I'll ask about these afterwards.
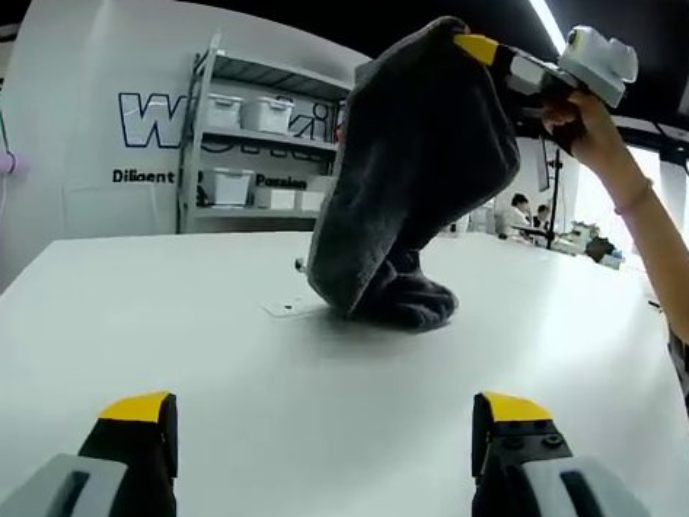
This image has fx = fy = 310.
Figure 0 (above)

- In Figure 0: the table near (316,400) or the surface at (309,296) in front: the table near (316,400)
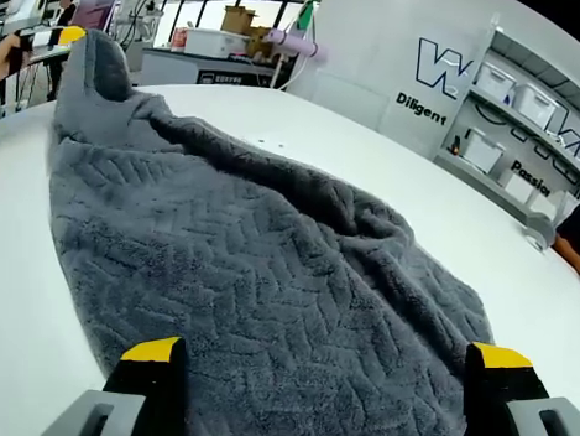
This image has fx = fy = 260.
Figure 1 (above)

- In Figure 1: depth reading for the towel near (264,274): 18 cm
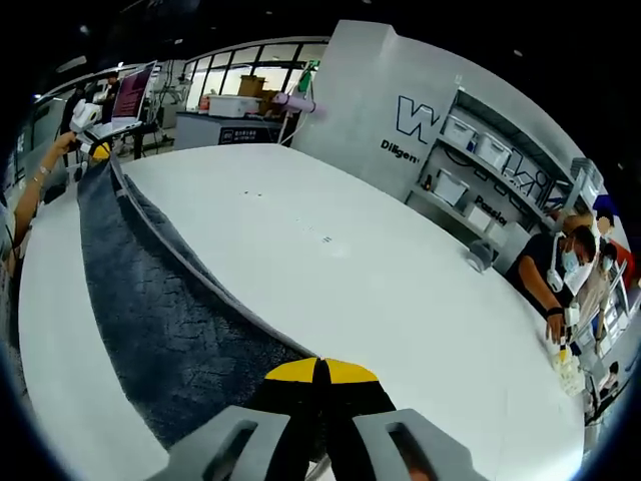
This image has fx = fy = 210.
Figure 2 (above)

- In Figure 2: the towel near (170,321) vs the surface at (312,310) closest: the towel near (170,321)
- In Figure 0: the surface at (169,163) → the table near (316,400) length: 274 cm
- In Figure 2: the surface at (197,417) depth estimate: 12 cm
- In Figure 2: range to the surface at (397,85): 172 cm
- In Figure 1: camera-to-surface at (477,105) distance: 171 cm
